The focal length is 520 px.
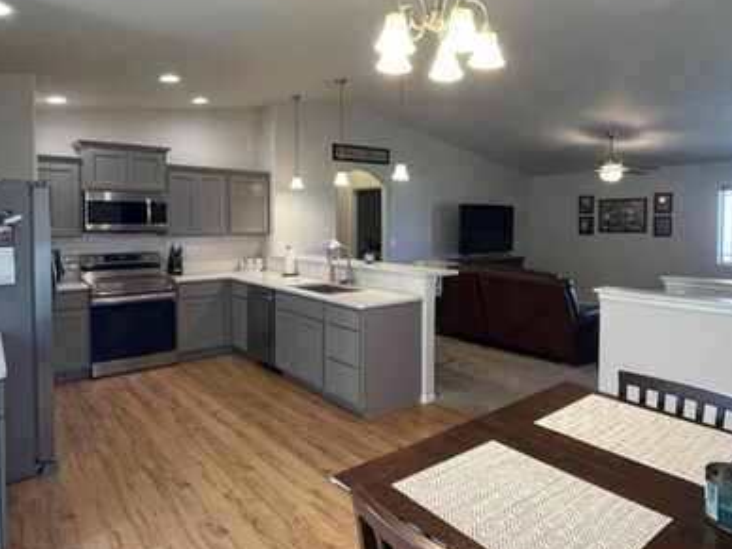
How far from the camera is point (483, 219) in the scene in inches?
329

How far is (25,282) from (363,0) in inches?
97.2

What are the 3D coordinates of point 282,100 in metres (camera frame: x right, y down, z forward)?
(-0.92, -1.99, 5.85)

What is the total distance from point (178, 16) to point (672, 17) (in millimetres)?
3508

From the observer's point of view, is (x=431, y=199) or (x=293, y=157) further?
(x=431, y=199)

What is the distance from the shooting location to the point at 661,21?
369cm

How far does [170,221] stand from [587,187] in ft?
22.6

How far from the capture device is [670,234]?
25.8 ft

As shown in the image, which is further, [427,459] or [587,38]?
[587,38]

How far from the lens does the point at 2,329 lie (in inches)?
119

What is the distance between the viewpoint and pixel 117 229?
523 centimetres

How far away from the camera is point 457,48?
162cm

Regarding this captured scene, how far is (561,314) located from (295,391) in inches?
105

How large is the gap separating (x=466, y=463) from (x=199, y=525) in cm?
176

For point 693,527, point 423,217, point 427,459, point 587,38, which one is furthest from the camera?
point 423,217

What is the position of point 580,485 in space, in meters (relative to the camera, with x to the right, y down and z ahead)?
(0.56, 0.54, 1.32)

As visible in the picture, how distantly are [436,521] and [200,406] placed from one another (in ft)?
11.0

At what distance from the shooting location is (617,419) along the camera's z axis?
171 cm

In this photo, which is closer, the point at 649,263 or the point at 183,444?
the point at 183,444

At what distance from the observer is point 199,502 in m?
2.87

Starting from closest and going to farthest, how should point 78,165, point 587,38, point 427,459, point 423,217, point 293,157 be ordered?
point 427,459
point 587,38
point 78,165
point 293,157
point 423,217

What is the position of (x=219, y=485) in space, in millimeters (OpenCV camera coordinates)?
(-785, 1157, 3029)

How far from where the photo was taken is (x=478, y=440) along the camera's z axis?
1.60 metres
